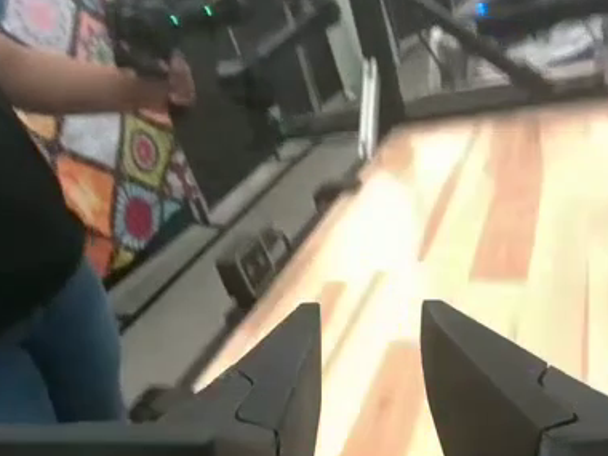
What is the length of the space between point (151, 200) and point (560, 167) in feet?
7.636

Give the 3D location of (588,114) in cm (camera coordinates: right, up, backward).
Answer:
(35.8, 14.3, -63.8)

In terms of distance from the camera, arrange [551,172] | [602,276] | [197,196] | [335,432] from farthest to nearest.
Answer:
[197,196] > [551,172] > [602,276] > [335,432]

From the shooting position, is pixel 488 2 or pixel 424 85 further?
pixel 488 2

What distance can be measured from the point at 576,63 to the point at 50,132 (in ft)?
6.654

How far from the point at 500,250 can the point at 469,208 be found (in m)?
0.089

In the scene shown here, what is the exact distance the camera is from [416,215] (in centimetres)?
54.4

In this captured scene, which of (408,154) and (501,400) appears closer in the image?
(501,400)

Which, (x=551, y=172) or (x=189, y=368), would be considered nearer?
(x=189, y=368)

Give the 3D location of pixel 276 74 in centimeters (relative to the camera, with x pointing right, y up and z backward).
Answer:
(-4.9, 27.1, -92.1)

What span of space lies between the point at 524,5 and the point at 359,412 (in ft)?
3.364

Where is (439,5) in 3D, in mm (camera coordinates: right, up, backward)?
(184, 303, -700)

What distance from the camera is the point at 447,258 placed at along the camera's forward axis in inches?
18.11

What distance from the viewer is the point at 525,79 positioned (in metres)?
0.698

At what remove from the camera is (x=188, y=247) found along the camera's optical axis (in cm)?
278.8

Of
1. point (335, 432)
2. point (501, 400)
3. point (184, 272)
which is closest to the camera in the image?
point (501, 400)

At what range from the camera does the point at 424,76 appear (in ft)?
2.768

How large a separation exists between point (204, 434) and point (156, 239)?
272.9 centimetres

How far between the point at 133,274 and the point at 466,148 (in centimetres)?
214.2

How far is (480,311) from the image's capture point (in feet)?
1.273

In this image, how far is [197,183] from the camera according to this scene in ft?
9.765

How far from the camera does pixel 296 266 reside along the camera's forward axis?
528 mm

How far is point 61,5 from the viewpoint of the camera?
2.215 m
